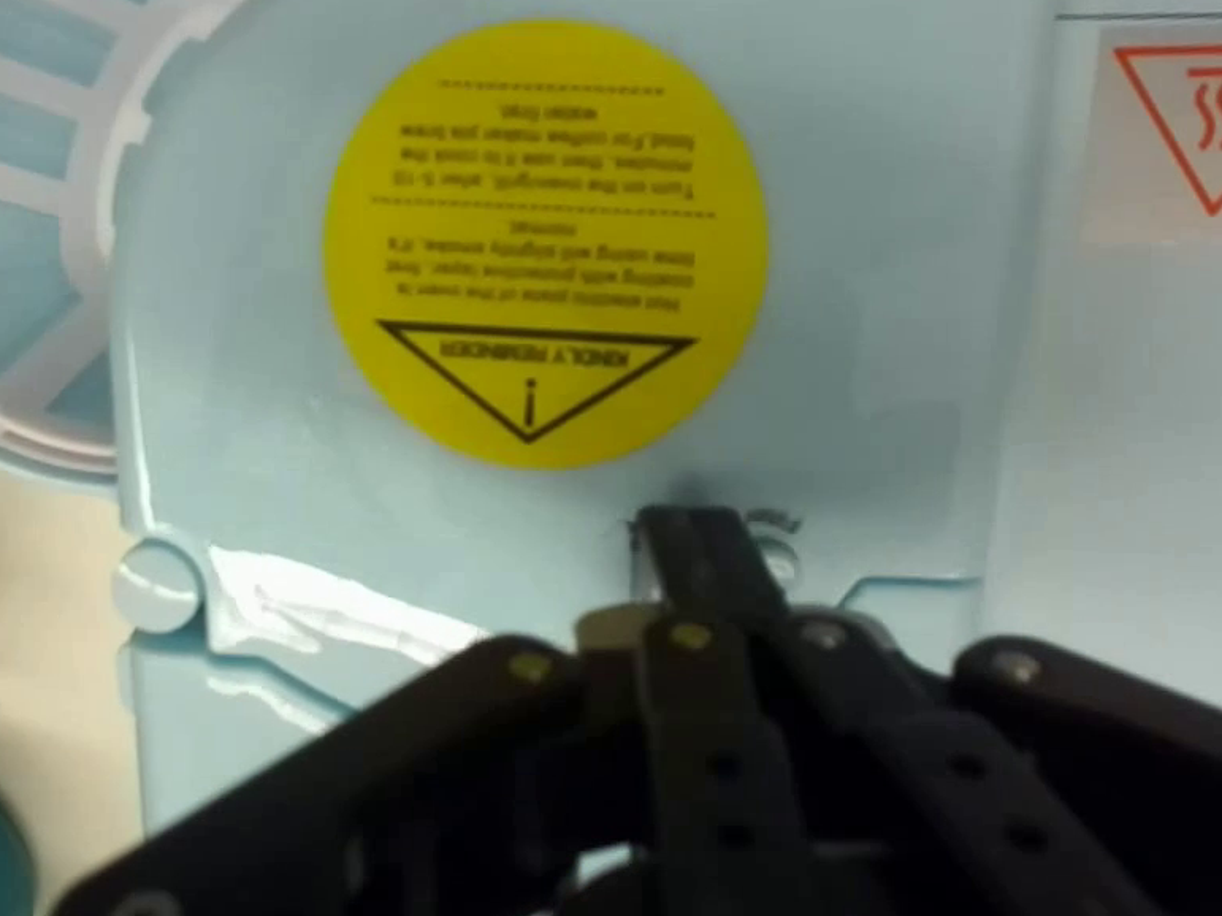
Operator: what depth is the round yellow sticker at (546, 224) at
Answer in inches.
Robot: 6.7 in
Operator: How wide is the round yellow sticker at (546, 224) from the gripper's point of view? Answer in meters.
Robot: 0.065 m
